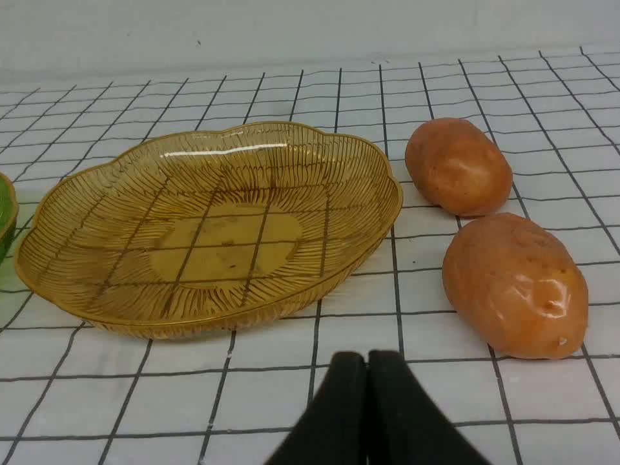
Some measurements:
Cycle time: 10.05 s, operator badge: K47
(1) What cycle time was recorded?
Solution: 10.05 s
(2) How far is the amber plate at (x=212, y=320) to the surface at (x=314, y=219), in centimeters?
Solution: Estimated: 14.9 centimeters.
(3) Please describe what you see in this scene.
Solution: A ribbed, see-through amber dish with a wavy edge sits on a white surface marked with dark grid lines. Two rounded, shiny orange-brown items lie to its right, and part of something green with a brownish rim shows at the left edge. A dark, blurry gripper reaches in from the bottom.
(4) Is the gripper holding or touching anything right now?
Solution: No, the dark gripper at the bottom edge doesn't appear to be holding or touching anything.
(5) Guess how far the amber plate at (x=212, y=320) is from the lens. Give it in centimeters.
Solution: Depth: 31.4 centimeters.
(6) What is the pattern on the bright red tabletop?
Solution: The tabletop is white, with dark grid lines.
